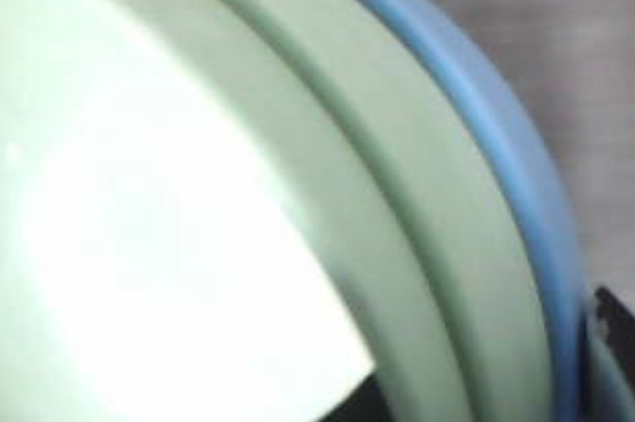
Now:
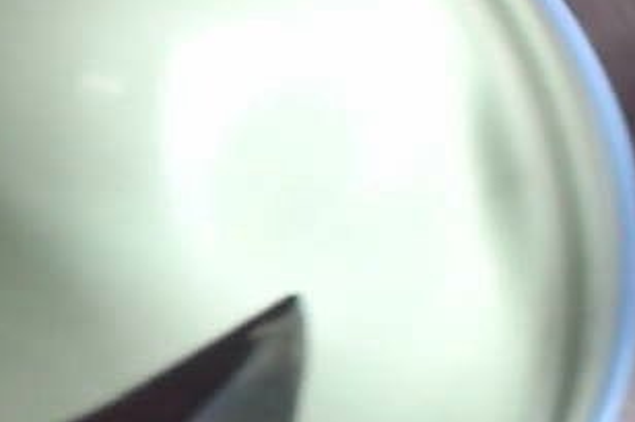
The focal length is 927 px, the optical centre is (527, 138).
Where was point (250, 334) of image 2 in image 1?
on the gripper
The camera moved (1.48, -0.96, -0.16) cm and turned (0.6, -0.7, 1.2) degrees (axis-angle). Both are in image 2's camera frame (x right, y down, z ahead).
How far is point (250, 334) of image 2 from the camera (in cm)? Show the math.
Match in image 1: it moves with the camera, so can't triangulate
Estimated depth ≈ 11.4 cm
